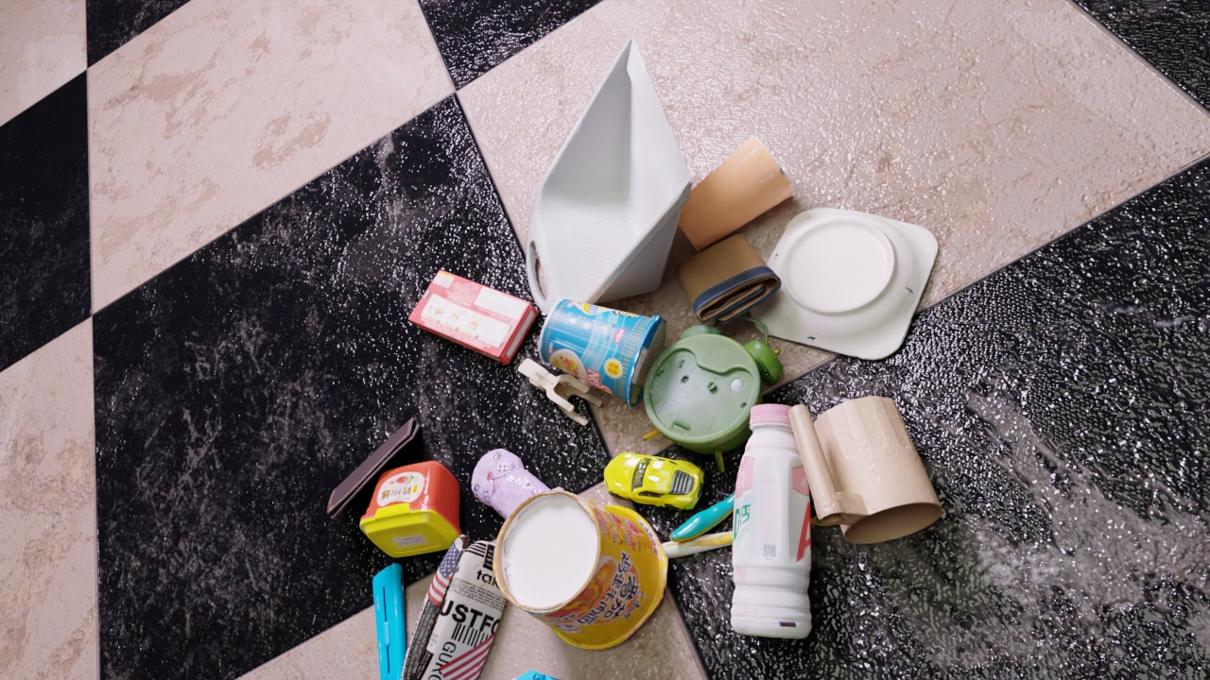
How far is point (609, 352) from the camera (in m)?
0.845
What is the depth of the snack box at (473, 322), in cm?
103.9
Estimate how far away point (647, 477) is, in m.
0.838
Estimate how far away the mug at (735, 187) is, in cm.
95.1
